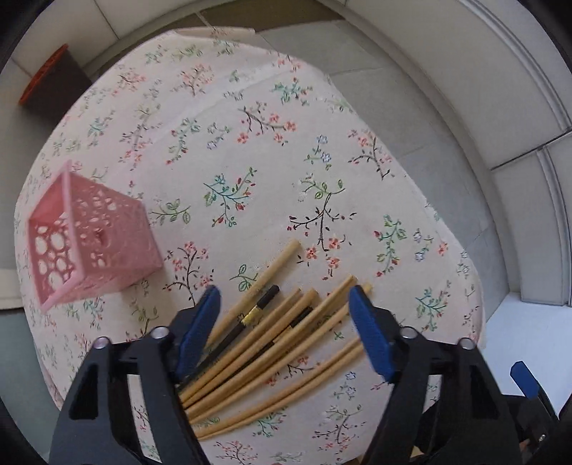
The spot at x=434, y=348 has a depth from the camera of 6.3 centimetres.
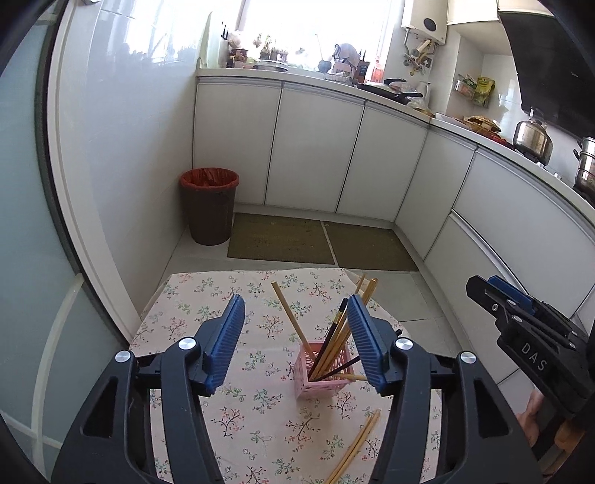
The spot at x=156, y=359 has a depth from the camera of 7.1 centimetres.
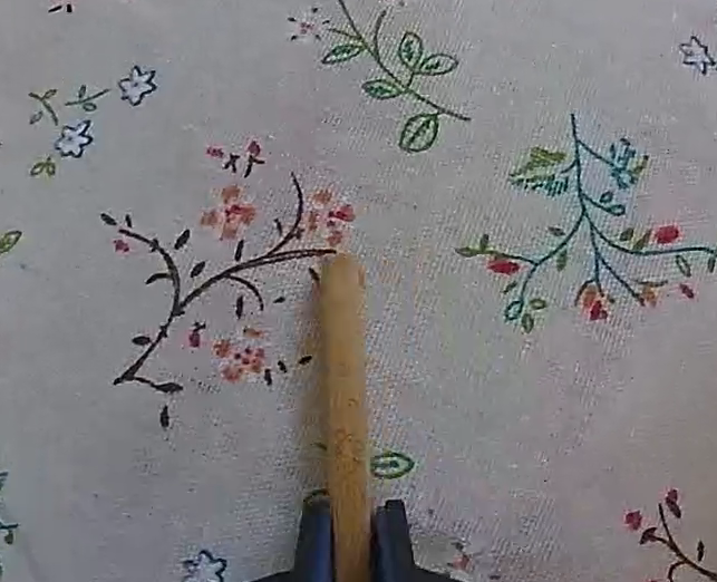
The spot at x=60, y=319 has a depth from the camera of 13.4 centimetres.
